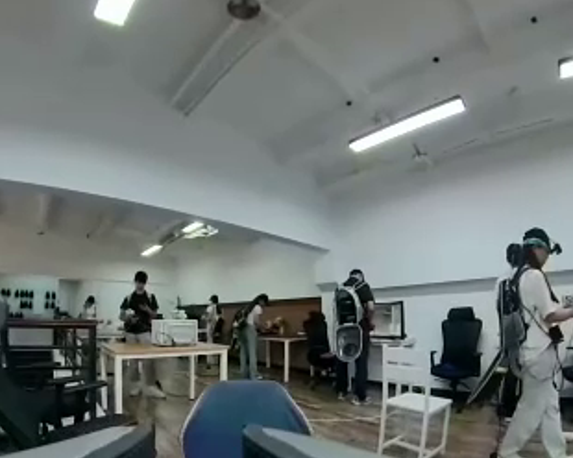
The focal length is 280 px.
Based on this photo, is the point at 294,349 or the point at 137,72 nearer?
the point at 137,72

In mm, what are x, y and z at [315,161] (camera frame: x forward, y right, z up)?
(4300, 436, 995)

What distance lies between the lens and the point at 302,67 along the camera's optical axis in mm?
2752

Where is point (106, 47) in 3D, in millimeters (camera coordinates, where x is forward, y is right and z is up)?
(2109, -1514, 1812)

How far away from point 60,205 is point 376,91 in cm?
565.1

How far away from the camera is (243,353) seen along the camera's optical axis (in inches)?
171.85

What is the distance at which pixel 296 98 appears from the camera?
3153mm

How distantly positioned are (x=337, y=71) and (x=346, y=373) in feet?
11.124

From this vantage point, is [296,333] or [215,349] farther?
[296,333]

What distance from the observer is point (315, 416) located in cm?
250.3

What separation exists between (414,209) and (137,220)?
188.65 inches

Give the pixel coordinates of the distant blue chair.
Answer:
[241,423]

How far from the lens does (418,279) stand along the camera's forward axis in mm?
3751

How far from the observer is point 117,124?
7.632ft

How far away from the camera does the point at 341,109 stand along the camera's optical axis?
11.002 ft

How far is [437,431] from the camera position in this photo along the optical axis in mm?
2060

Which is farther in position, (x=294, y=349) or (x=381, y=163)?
(x=294, y=349)

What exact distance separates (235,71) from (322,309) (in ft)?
11.813
